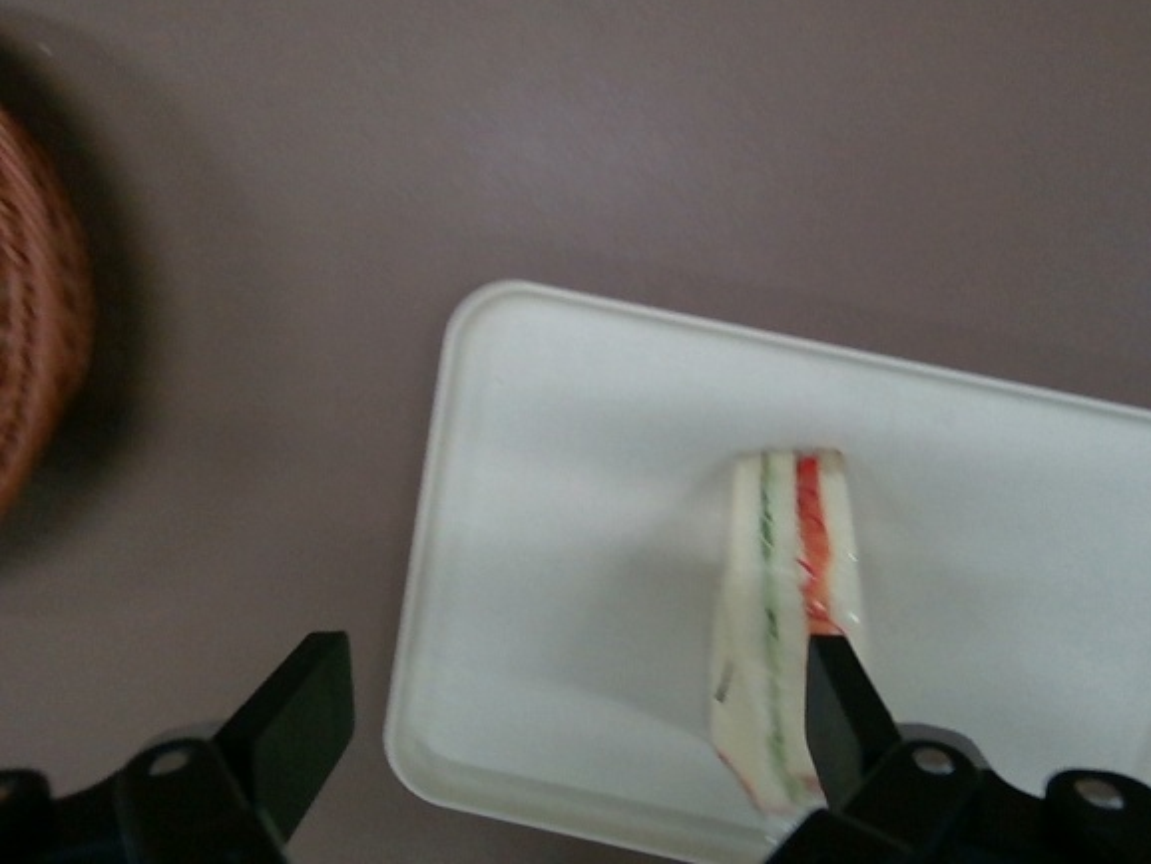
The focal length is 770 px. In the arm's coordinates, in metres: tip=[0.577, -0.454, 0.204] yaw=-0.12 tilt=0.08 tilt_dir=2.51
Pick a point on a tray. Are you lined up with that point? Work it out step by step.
Tray: pixel (578, 484)
Going straight down, the gripper lands at: (645, 455)
Gap right in the picture ≈ -0.032 m
Gap up in the picture ≈ -0.014 m
Picture right, in the arm's axes = (cos(yaw), sin(yaw)) = (cos(-0.12), sin(-0.12)) = (0.993, -0.120)
Picture up, in the arm's axes = (-sin(yaw), cos(yaw)) = (0.120, 0.993)
Move = gap right · picture right + gap up · picture up = -0.032 · (0.993, -0.120) + (-0.014) · (0.120, 0.993) = (-0.033, -0.010) m
Goal = tip + move = (0.577, -0.454) + (-0.033, -0.010) = (0.544, -0.464) m
Length of the move = √((-0.033)² + (-0.010)²) = 0.034 m
Lined up (within 0.02 m)? 0.034 ≥ 0.02, so no
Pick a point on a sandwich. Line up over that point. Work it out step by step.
Sandwich: pixel (779, 606)
Going straight down, the gripper lands at: (645, 455)
Gap right in the picture ≈ 0.058 m
Gap up in the picture ≈ -0.051 m
Picture right, in the arm's axes = (cos(yaw), sin(yaw)) = (cos(-0.12), sin(-0.12)) = (0.993, -0.120)
Picture up, in the arm's axes = (-sin(yaw), cos(yaw)) = (0.120, 0.993)
Move = gap right · picture right + gap up · picture up = 0.058 · (0.993, -0.120) + (-0.051) · (0.120, 0.993) = (0.051, -0.058) m
Goal = tip + move = (0.577, -0.454) + (0.051, -0.058) = (0.628, -0.512) m
Length of the move = √(0.051² + (-0.058)²) = 0.077 m
Lined up before moving (within 0.02 m)? 0.077 ≥ 0.02, so no
